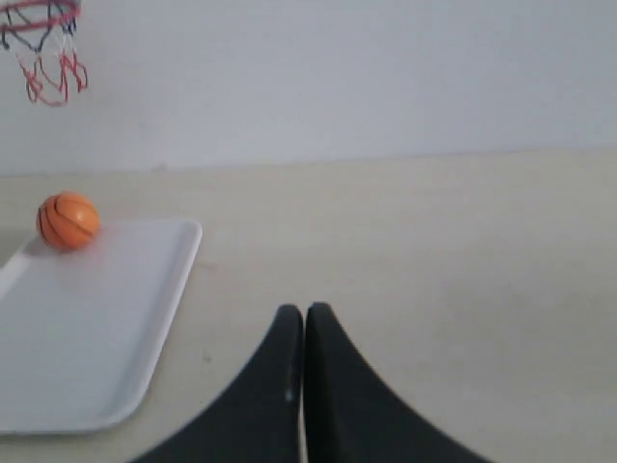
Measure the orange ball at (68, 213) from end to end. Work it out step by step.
Actual span ≈ 6.1 cm
Opposite edges: (68, 192), (68, 250)
Span in pixels = 250 − 192 = 58 px
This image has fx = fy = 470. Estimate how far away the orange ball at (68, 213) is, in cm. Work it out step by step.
Depth = focal length × actual span ÷ span in pixels = 470 × 6.1 ÷ 58 = 49.4 cm
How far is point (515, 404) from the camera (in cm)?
32.8
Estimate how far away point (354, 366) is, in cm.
8.8
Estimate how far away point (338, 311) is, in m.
0.417
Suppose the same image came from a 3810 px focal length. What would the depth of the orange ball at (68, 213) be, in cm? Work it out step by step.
Depth = focal length × actual span ÷ span in pixels = 3810 × 6.1 ÷ 58 = 400.7 cm
